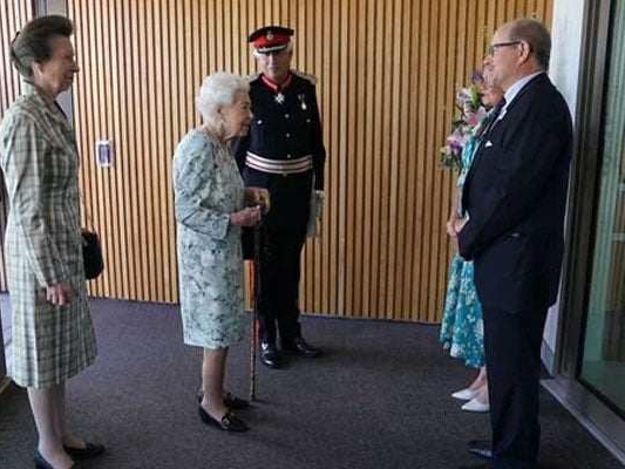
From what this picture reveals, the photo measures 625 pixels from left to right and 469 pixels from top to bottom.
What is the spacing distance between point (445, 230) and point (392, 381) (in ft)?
4.08

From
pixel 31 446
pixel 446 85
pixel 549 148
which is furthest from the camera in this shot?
pixel 446 85

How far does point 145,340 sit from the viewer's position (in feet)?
13.4

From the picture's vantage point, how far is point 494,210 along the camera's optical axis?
7.48 ft

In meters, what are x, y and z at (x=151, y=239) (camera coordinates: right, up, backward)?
(-1.19, -0.04, -4.70)

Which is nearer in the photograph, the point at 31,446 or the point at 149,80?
the point at 31,446

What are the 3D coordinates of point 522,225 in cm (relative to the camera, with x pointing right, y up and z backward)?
(74, 3, -229)

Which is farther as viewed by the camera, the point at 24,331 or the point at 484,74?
the point at 484,74

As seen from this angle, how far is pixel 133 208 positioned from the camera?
4691 millimetres

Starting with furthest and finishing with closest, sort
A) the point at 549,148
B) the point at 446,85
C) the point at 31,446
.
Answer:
the point at 446,85 > the point at 31,446 > the point at 549,148

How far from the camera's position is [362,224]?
14.5ft

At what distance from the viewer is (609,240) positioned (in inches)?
123

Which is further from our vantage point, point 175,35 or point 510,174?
point 175,35

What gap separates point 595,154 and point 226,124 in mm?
1779

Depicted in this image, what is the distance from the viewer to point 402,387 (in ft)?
11.4

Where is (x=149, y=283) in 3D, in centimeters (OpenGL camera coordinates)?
(-122, -37, -478)

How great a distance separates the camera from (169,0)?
4.35m

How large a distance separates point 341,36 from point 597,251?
2087 millimetres

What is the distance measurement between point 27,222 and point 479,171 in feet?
5.36

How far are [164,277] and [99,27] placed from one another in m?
1.84

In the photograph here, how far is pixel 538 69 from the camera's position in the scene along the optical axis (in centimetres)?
235

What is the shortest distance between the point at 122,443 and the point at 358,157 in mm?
2376

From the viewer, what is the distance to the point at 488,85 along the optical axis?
296 cm
